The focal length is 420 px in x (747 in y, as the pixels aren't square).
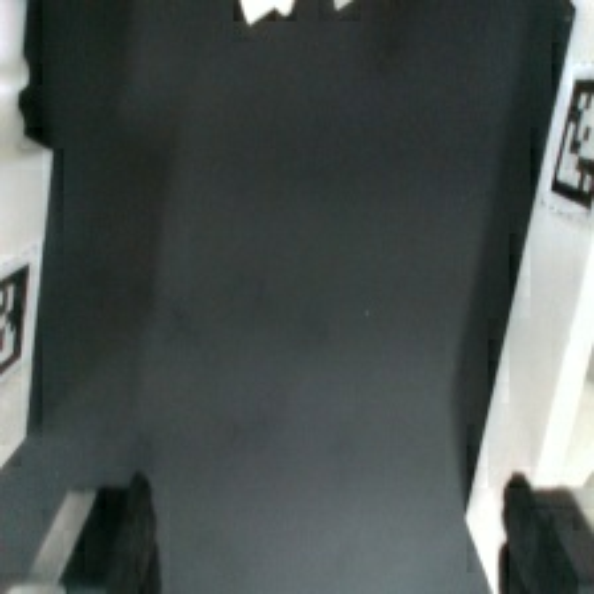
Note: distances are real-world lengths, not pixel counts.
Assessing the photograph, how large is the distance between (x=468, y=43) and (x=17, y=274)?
0.150 metres

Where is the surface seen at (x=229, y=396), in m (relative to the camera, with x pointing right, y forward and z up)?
(-0.026, 0.153, -0.021)

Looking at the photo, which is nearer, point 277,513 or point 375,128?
point 375,128

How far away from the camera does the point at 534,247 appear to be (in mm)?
140

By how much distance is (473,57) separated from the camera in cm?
13.5

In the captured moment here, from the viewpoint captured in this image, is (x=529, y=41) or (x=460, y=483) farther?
(x=460, y=483)

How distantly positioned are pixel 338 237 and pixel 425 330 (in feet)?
0.119

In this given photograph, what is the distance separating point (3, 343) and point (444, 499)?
6.07 inches

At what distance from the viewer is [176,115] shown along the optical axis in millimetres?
140

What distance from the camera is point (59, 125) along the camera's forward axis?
0.140 metres

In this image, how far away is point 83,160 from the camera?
142 mm

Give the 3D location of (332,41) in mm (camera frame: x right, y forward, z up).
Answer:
(10, 135, 46)

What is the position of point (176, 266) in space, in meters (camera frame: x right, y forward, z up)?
(-0.044, 0.147, 0.005)

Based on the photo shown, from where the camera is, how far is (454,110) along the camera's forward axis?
138mm

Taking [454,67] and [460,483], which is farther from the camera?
[460,483]

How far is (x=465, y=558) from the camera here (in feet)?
0.526

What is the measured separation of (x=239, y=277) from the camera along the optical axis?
14.7 centimetres

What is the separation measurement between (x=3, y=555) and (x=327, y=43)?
0.165 m

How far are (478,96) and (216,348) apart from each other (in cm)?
10.1

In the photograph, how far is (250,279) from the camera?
0.147 meters

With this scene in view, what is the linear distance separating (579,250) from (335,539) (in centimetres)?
9.8
